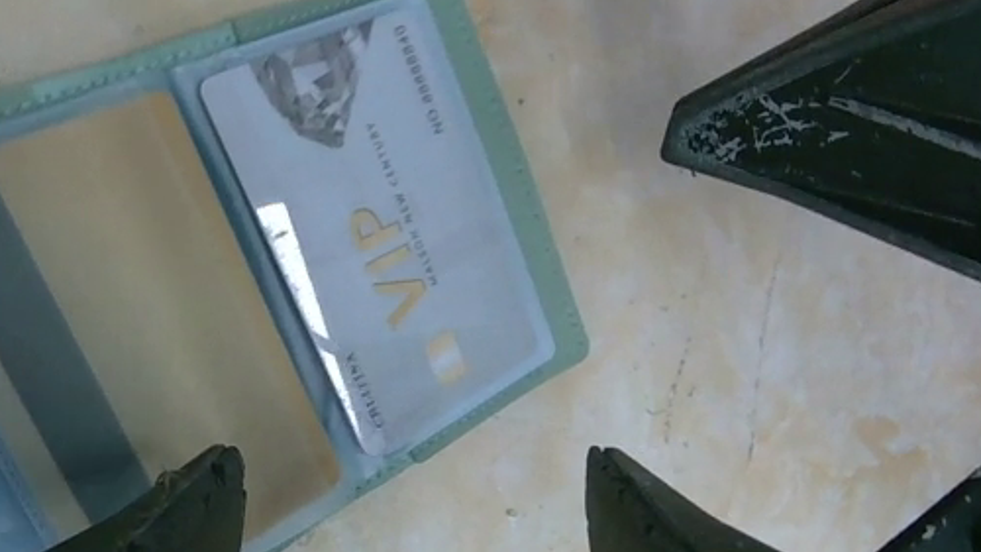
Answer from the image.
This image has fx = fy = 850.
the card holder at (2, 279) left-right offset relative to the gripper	7.0 centimeters to the left
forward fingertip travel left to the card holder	2.2 centimeters
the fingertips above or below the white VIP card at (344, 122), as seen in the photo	below
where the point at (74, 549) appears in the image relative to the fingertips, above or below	below
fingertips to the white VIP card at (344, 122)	7.9 centimeters
